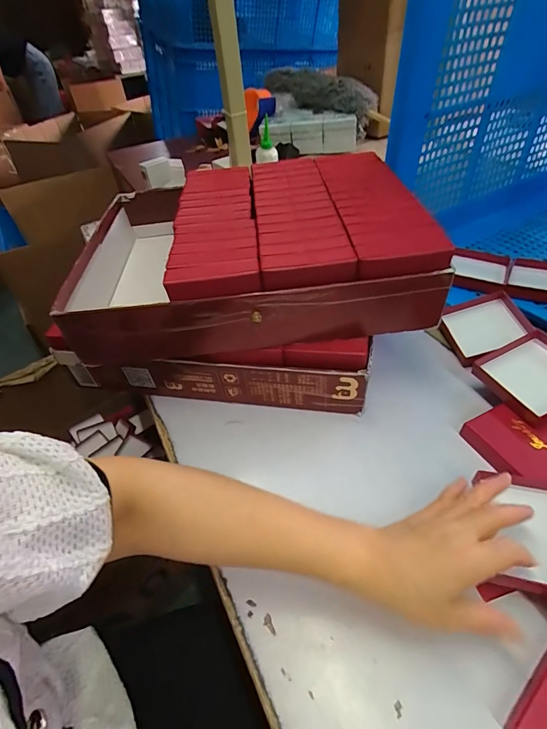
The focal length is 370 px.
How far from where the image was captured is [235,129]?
0.85m

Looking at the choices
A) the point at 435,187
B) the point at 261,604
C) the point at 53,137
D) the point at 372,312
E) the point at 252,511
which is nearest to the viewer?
the point at 252,511

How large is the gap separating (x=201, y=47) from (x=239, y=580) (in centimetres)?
141.9

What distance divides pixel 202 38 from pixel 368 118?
1.813 ft

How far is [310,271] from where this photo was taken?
13.62 inches

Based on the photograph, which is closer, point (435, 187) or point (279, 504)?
point (279, 504)

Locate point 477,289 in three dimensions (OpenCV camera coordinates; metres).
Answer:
(0.315, -0.116, 0.573)

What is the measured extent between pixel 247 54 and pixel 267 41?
0.266ft

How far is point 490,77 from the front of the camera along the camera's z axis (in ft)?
1.72

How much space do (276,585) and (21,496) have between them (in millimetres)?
227

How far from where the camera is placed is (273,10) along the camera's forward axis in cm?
122.3

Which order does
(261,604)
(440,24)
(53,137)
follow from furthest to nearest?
(53,137) → (440,24) → (261,604)

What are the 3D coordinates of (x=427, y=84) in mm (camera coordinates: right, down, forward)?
(201, -364, 483)

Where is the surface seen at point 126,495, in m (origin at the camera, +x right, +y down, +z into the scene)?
(-0.101, 0.090, 0.255)

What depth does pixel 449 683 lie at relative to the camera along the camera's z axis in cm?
27.4

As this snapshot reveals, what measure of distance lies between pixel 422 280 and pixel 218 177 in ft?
1.04

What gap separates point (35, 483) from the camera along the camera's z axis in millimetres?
213

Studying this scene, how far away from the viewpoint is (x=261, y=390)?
44.8 centimetres

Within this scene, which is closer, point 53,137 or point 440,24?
point 440,24

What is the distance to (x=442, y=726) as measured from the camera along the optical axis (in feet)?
0.86

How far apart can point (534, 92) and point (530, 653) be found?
2.472ft

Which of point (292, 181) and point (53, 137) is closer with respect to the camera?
point (292, 181)

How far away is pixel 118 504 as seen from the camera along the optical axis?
0.838 feet
